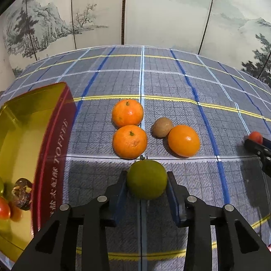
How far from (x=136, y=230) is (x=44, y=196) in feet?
0.30

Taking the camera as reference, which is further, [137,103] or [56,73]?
[56,73]

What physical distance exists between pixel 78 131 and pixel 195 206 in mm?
162

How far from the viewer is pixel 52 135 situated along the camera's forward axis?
0.376 ft

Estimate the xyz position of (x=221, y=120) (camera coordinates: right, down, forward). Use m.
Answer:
(0.149, -0.028, 0.186)

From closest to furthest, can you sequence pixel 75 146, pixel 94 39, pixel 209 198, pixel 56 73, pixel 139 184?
1. pixel 139 184
2. pixel 209 198
3. pixel 75 146
4. pixel 56 73
5. pixel 94 39

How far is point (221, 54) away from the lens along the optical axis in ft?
1.90

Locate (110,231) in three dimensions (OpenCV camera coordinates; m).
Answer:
(-0.027, 0.094, 0.098)

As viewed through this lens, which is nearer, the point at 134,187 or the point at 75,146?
the point at 134,187

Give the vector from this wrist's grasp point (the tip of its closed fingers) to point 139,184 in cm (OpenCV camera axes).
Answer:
(-0.8, -0.2, -3.4)

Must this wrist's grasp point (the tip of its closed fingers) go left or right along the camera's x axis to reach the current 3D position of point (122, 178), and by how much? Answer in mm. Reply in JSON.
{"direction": "left", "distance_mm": 22}

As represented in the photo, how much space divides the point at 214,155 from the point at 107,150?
141 millimetres

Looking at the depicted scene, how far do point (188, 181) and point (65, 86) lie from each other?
0.650 feet

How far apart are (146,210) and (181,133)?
8.9 cm

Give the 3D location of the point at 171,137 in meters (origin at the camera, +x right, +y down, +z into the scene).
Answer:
(0.039, 0.002, 0.137)

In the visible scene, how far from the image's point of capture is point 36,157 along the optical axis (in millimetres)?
140

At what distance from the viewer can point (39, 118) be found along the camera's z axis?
0.593ft

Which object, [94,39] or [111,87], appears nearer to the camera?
[111,87]

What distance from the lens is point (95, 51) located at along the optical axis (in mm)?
370

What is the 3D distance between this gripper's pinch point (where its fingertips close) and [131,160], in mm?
25

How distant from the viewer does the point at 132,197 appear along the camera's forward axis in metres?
0.12

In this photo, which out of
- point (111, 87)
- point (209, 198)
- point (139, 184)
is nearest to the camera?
point (139, 184)

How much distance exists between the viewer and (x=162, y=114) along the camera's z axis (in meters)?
0.19

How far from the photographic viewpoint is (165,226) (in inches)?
3.97

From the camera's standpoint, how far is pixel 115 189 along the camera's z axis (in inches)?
3.41

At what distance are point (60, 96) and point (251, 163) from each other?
0.29 metres

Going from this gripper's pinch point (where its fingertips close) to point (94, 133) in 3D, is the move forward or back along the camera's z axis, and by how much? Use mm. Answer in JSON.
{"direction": "forward", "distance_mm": 37}
